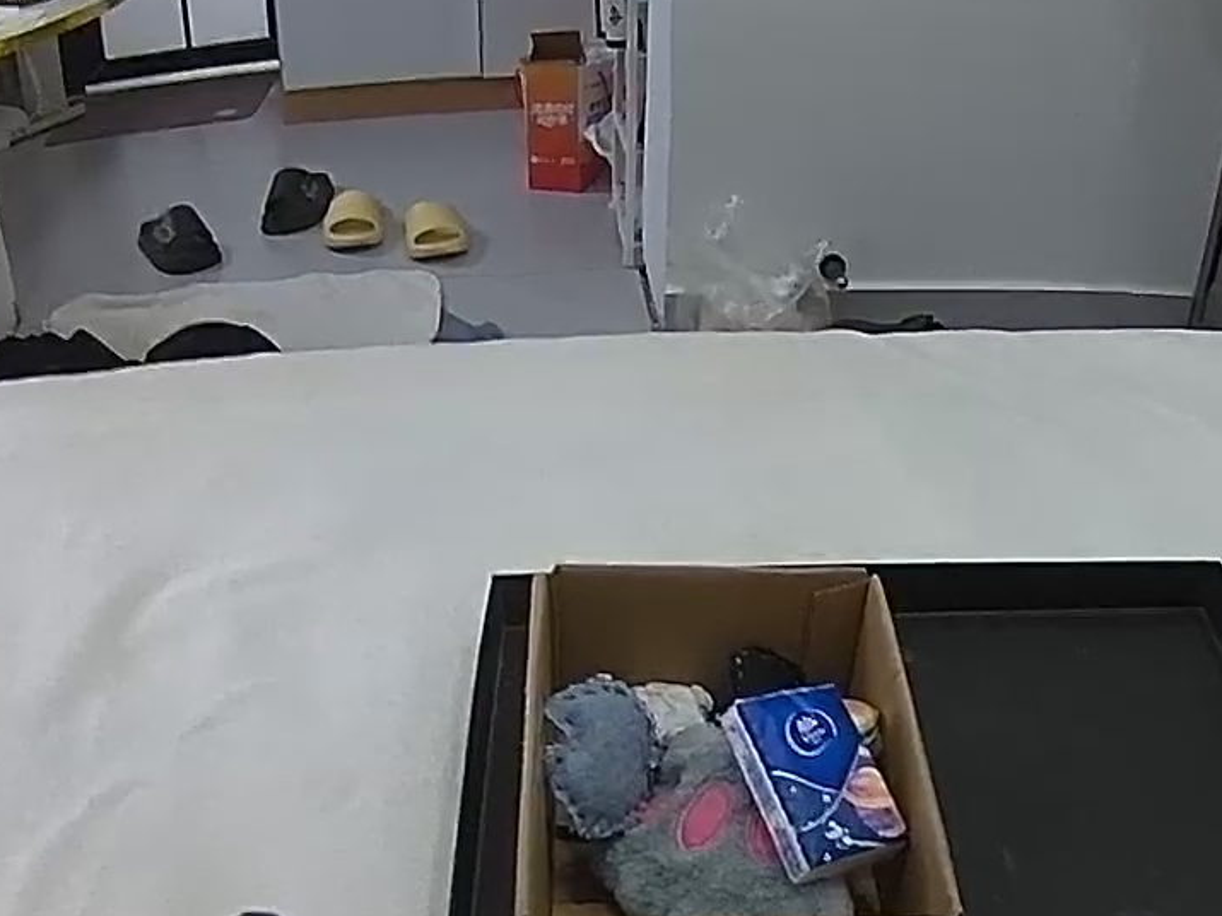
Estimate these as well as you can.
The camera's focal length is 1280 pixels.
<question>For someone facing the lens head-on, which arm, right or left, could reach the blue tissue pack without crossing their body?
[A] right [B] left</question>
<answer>B</answer>
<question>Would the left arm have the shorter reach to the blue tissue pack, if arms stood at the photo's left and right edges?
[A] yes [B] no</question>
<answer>B</answer>
